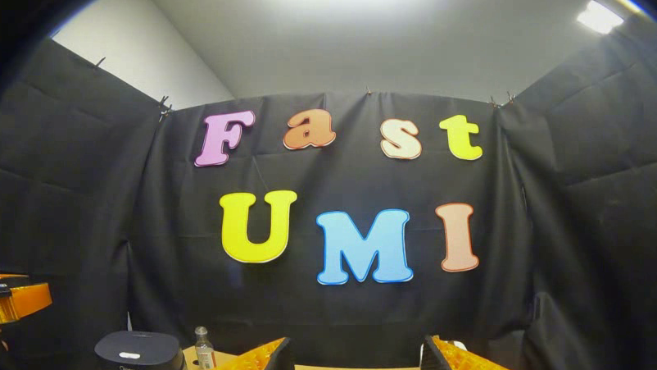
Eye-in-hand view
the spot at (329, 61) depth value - 2753mm
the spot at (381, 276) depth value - 923mm
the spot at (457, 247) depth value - 943mm
